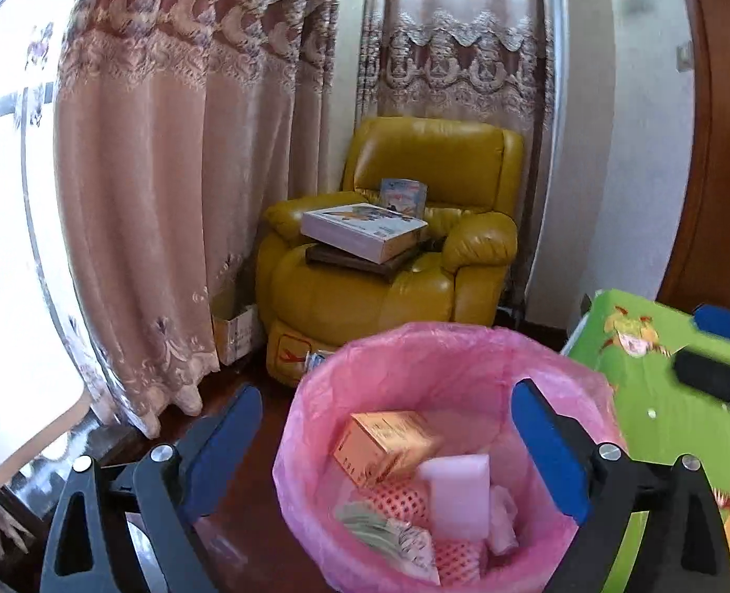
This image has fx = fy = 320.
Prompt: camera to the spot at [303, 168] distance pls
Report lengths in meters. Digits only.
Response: 1.36

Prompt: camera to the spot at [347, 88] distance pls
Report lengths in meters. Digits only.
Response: 1.44

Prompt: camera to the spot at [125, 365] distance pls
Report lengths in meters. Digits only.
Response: 0.71

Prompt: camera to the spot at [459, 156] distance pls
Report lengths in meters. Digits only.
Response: 1.27

